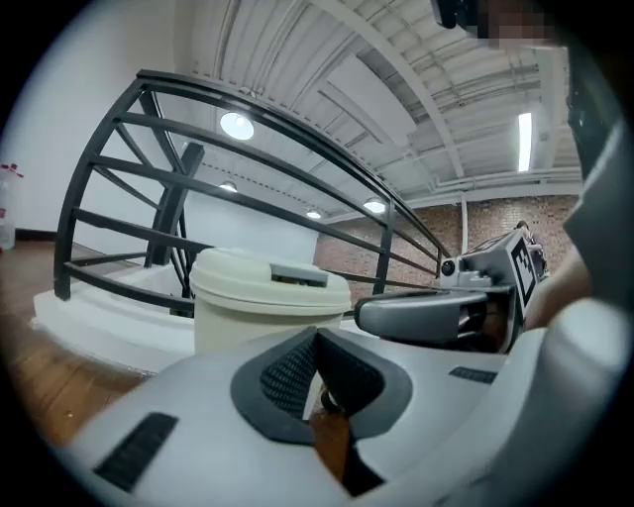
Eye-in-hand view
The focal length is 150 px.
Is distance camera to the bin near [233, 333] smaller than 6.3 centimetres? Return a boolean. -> False
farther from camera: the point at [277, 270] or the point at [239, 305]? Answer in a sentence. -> The point at [277, 270] is farther.
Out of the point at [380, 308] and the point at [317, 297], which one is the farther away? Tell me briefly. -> Looks like the point at [317, 297].
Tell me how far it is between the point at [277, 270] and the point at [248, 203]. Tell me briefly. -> Somewhere around 43.5 centimetres.
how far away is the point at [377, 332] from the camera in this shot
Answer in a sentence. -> It's about 8.3 centimetres away.
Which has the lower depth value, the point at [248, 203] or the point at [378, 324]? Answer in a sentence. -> The point at [378, 324] is in front.
